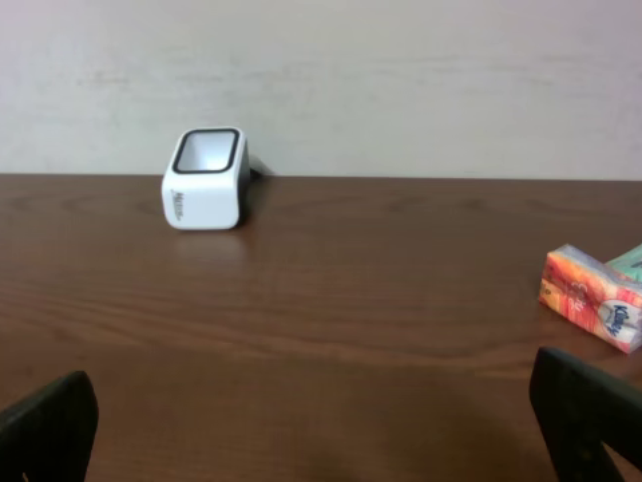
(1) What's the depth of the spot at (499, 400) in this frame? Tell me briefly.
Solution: That's 11.5 inches.
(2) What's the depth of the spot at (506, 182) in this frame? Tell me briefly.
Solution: That's 23.1 inches.
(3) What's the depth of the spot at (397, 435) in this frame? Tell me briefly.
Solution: That's 10.7 inches.
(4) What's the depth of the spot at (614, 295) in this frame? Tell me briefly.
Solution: That's 12.2 inches.
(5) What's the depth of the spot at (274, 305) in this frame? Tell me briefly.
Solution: That's 15.0 inches.
